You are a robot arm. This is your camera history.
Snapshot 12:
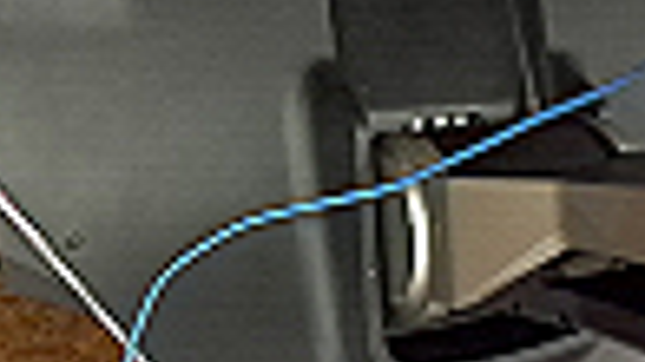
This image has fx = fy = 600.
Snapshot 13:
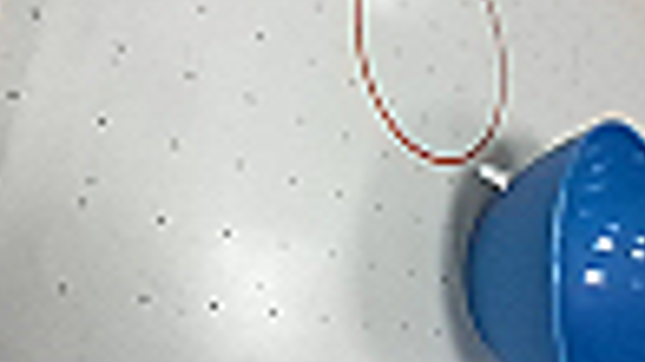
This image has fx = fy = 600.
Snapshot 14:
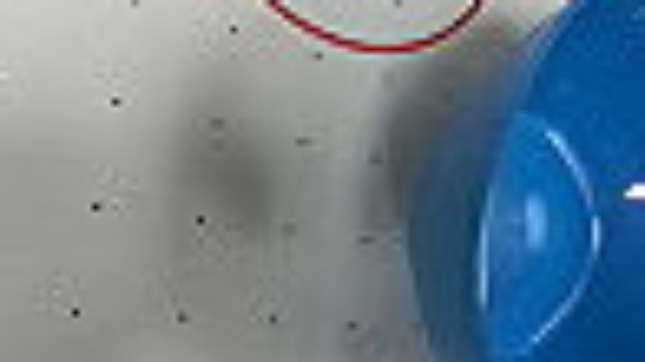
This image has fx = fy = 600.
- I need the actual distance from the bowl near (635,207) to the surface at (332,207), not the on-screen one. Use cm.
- Roughly 12.4 centimeters
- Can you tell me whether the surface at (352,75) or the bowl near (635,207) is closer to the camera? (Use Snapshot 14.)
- The surface at (352,75)
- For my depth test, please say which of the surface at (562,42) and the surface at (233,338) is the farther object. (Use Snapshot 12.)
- The surface at (562,42)
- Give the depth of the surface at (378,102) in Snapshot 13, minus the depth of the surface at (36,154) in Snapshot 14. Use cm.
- 13.6 centimeters
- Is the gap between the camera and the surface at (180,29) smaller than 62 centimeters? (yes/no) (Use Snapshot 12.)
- Yes
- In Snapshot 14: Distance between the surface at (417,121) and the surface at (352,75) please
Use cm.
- Roughly 2.8 centimeters
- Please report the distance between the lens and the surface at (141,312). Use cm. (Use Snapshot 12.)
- Roughly 37.8 centimeters
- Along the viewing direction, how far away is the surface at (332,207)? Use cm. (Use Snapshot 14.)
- Roughly 17.9 centimeters
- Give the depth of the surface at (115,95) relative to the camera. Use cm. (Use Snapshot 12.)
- Roughly 40.6 centimeters
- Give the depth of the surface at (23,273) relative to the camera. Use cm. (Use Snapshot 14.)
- Roughly 14.3 centimeters
